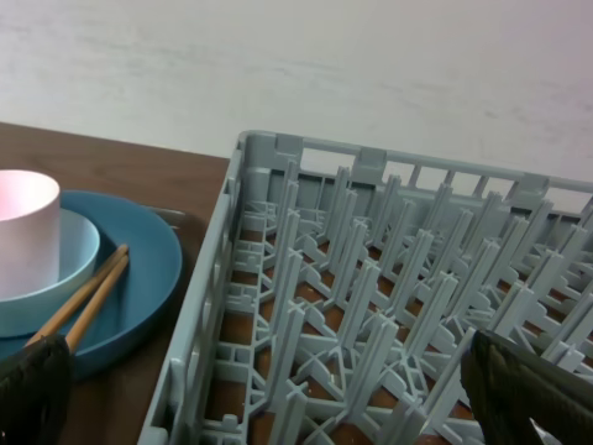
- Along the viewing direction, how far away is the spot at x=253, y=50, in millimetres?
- I'd say 540 mm.
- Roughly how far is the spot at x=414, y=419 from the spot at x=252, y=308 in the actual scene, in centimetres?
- 14.9 cm
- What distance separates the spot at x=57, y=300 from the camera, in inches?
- It's roughly 10.0 in from the lens.
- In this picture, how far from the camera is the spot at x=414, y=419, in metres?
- Depth: 0.244 m.
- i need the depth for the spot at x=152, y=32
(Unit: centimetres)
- 52.5 cm, roughly.
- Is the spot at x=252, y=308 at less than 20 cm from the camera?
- No.
